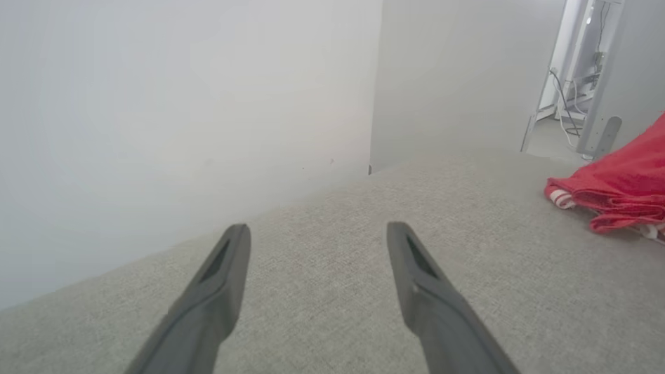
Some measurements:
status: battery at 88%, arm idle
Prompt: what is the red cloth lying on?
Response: the grey speckled surface

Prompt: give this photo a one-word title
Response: emptiness

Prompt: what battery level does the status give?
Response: the battery is at 88%.

Prompt: Find the distance between the plain white wall at pixel (86, 73) and the spot at (272, 59). (Unit: inches) Leave out the unit.
Response: 8.8

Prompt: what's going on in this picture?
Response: an open two-fingered gripper is over a mostly bare grey surface with pale walls behind it and some folded fabric off to the right.

